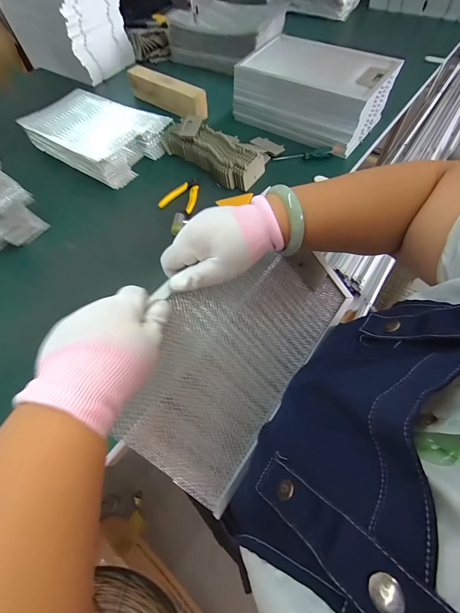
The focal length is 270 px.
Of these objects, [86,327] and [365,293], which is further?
[365,293]

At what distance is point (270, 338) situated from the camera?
341 mm

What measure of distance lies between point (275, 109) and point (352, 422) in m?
0.738

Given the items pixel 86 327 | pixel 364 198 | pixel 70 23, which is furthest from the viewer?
pixel 70 23

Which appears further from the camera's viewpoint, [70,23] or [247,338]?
[70,23]

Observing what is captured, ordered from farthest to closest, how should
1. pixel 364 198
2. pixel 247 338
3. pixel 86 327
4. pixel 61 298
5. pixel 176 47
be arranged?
pixel 176 47, pixel 61 298, pixel 247 338, pixel 364 198, pixel 86 327

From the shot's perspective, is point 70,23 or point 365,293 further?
point 70,23

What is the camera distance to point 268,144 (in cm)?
68.1

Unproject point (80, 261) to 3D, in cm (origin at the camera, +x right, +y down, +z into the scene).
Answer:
(-29.4, -8.7, 52.4)

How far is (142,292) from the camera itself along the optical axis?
0.250 meters

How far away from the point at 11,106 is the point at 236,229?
1996 millimetres

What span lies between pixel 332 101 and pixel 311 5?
85.0cm

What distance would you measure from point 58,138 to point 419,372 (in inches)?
32.70

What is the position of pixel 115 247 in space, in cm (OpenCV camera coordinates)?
(-23.1, -11.7, 54.0)

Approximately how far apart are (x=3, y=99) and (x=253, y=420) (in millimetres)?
2168

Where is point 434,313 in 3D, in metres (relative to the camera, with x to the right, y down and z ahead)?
(0.162, 0.006, 0.216)

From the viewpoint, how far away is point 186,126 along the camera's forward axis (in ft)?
2.135

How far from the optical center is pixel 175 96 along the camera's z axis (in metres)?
0.745

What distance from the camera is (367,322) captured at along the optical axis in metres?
0.257

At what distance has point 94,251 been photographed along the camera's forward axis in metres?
0.533

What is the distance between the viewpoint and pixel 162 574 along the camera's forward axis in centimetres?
80.6

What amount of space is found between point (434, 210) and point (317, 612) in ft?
1.037

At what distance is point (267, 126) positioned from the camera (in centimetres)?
71.3
